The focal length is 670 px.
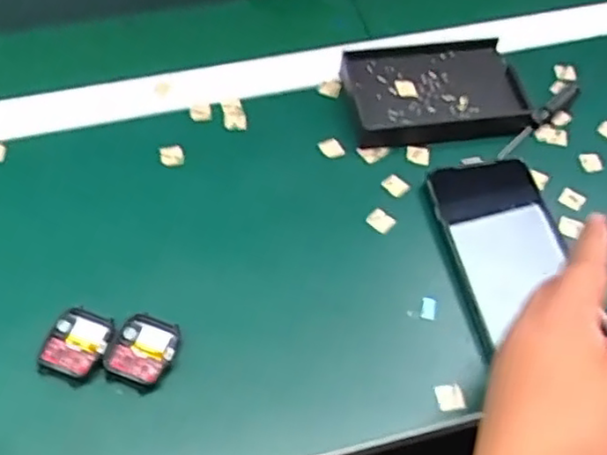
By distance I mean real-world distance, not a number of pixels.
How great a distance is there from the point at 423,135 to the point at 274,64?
0.491 ft

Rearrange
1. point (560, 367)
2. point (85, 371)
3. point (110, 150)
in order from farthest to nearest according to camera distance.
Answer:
point (110, 150) > point (85, 371) > point (560, 367)

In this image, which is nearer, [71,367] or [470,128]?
[71,367]

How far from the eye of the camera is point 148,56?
2.270 feet

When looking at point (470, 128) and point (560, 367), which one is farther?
point (470, 128)

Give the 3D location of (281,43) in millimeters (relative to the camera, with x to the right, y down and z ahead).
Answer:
(-23, -191, 698)

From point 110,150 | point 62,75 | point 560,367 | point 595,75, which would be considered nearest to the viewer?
point 560,367

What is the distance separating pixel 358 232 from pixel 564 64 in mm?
257

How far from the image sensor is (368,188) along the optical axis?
503mm

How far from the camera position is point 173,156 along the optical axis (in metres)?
0.510

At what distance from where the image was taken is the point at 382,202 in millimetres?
495

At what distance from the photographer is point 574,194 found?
505mm

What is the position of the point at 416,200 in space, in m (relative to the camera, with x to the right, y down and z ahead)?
(0.082, -0.020, 0.490)

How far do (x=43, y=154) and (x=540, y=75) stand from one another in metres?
0.417

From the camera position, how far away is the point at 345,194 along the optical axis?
1.647 ft

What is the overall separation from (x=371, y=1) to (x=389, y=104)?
193 millimetres

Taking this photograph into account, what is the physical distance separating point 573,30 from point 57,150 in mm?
487

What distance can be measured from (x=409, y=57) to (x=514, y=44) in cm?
14.8

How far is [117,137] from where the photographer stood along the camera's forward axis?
0.517m

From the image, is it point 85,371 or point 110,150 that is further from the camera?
point 110,150

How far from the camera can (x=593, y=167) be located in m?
0.523

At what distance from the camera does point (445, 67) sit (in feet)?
1.868

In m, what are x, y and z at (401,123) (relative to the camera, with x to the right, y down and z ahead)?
(0.075, -0.079, 0.514)
